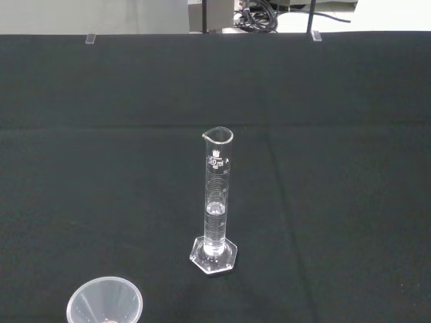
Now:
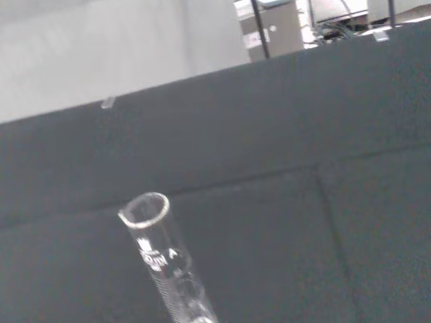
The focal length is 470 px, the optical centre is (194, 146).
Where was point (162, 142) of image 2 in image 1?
[146, 84]
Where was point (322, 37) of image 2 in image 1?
[248, 9]
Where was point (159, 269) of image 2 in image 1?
[217, 168]
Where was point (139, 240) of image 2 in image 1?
[214, 150]
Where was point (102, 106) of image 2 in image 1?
[86, 42]
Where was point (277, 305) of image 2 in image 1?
[239, 208]
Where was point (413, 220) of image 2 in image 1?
[325, 169]
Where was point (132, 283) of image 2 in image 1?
[136, 184]
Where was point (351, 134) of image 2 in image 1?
[291, 107]
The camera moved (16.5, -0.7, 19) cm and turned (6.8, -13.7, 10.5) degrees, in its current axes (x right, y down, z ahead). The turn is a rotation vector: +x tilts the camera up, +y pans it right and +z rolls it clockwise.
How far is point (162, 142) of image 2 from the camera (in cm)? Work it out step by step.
Match in image 1: (146, 84)
Lens distortion: small
With the camera's turn undone = (146, 84) rotated by (-6.8, 13.7, -10.5) degrees = (253, 139)
Disparity in x = 253 - 162 = 91 px
Pixels from centre = 253 - 194 = 59 px
Depth = (focal length * move right - pixels from centre * move ahead) / disparity = (470 * 16.5 - 59 * 19) / 91 = (7755 - 1121) / 91 = 6634 / 91 = 72.9 cm
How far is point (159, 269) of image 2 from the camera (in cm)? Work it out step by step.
Match in image 1: (217, 168)
Lens distortion: small
With the camera's turn undone = (217, 168) rotated by (-6.8, 13.7, -10.5) degrees = (343, 211)
Disparity in x = 343 - 159 = 184 px
Pixels from centre = 343 - 194 = 149 px
Depth = (focal length * move right - pixels from centre * move ahead) / disparity = (470 * 16.5 - 149 * 19) / 184 = (7755 - 2831) / 184 = 4924 / 184 = 26.8 cm
